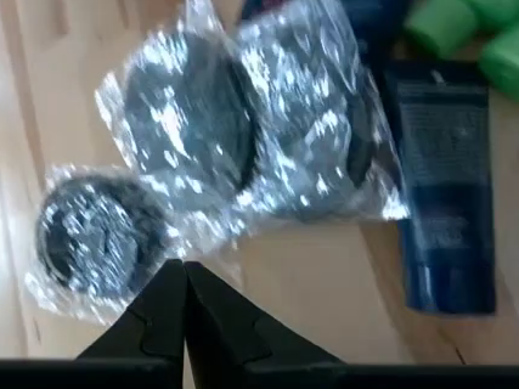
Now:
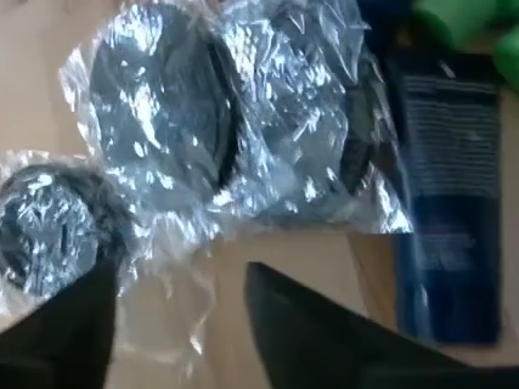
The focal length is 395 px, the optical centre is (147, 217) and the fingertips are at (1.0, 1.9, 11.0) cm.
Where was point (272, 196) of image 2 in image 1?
[289, 193]
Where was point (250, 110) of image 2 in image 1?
[266, 120]
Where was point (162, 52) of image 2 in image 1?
[187, 73]
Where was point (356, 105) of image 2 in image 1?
[356, 111]
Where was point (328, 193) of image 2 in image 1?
[337, 188]
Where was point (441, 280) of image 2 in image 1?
[441, 258]
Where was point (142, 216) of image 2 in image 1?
[174, 218]
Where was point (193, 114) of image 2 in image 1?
[216, 126]
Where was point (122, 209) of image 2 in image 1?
[156, 212]
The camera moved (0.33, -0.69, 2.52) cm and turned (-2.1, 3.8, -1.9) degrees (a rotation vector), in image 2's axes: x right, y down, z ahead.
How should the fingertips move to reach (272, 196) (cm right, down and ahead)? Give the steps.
Same point in image 1: (289, 193)
Lens distortion: small
Corrected for the turn = (289, 193) rotated by (2.1, -3.8, 1.9) degrees = (261, 183)
Shift in y = 183 - 196 = -13 px
Pixels from centre = 183 - 217 = -34 px
Depth = (focal length × move down - pixels from centre × move ahead) / shift = (395 × (-0.69) - (-34) × 2.52) / (-13) = (-272.55 - (-85.68)) / (-13) = -186.87 / (-13) = 14.4 cm
Right of the camera = (x - centre x) × depth / focal length = (272 - 147) × 14.4 / 395 = 4.6 cm
Down from the camera = (y - centre y) × depth / focal length = (196 - 217) × 14.4 / 395 = -0.8 cm
Offset = (right, down, depth) - fingertips = (4.6, -0.8, 14.4) - (1.0, 1.9, 11.0) = (3.6, -2.7, 3.4) cm
If I closed now, would that point be between the fingertips? no
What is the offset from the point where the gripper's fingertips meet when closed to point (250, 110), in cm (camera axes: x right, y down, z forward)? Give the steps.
Same point in image 1: (266, 120)
Lens distortion: small
Corrected for the turn = (266, 120) rotated by (2.1, -3.8, 1.9) degrees = (242, 110)
Shift in x = 242 - 250 = -8 px, too small to triangulate
Estimated depth ≈ 15.4 cm
Right of the camera = (x - centre x) × depth / focal length = (250 - 147) × 15.4 / 395 = 4.0 cm
Down from the camera = (y - centre y) × depth / focal length = (110 - 217) × 15.4 / 395 = -4.2 cm
Offset = (right, down, depth) - fingertips = (4.0, -4.2, 15.4) - (1.0, 1.9, 11.0) = (3.0, -6.1, 4.4) cm
If I closed now, would that point be between the fingertips? no
